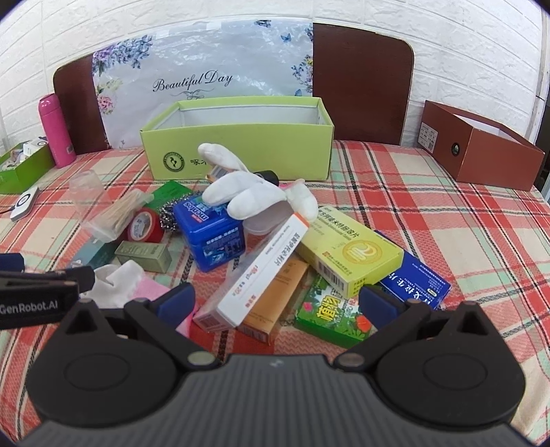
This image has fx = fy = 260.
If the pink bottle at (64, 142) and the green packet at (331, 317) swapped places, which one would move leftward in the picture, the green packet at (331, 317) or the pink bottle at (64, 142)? The green packet
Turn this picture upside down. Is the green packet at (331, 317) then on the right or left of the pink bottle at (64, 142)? Left
